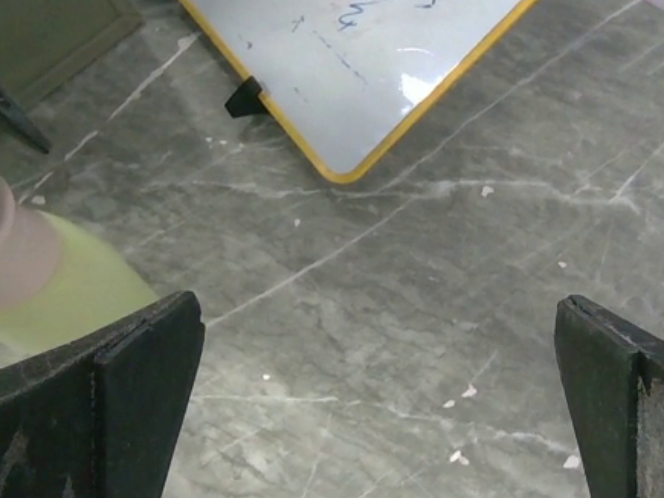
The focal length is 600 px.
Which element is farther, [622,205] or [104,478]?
[622,205]

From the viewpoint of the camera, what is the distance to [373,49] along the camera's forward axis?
39.6 centimetres

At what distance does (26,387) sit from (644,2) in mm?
577

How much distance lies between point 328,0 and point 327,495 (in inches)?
12.66

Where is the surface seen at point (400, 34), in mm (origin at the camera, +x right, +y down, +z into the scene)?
(45, -141, 387)

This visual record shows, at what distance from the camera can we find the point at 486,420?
1.248ft

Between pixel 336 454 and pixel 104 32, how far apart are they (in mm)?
357

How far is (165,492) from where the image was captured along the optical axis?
1.211 feet

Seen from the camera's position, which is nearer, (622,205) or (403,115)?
(403,115)

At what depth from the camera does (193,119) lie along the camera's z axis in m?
0.459

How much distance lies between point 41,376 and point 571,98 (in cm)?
46.4

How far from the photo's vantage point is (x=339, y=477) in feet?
1.215

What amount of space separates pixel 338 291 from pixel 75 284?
17.8 centimetres

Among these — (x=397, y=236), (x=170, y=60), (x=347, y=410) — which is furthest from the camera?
(x=170, y=60)

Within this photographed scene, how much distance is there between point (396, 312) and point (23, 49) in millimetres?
319

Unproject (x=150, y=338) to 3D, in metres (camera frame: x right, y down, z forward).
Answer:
(-0.035, 0.017, 0.121)

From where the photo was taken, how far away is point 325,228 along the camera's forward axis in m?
0.428

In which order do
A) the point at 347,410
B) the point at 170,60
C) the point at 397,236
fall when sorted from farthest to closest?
1. the point at 170,60
2. the point at 397,236
3. the point at 347,410

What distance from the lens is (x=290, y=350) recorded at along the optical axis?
39.8 cm

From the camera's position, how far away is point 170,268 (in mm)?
419

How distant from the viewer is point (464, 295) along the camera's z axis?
41.0cm

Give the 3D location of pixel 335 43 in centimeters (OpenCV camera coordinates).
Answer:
(0.2, -14.0, 40.9)
